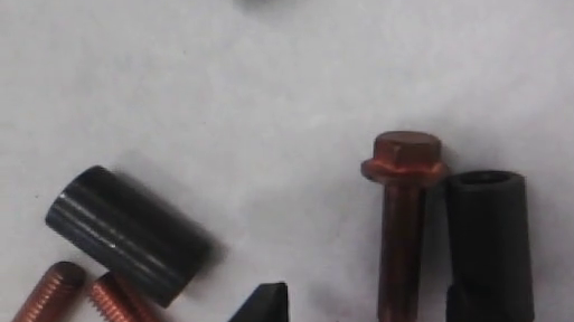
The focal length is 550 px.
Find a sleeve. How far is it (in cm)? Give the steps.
Location: (489, 231)
Endpoints: (451, 253), (529, 248)
Size in the image = sqrt((529 - 451)^2 + (253 - 248)^2) = 78 px
Real size ≈ 1.8 cm
Depth = focal length * real size / size in the image = 550 * 1.8 / 78 = 12.7 cm
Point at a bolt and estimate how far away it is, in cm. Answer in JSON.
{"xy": [400, 277], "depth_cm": 12.6}
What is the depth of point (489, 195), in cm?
11.9
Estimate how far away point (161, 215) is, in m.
0.131
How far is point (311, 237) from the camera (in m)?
0.138
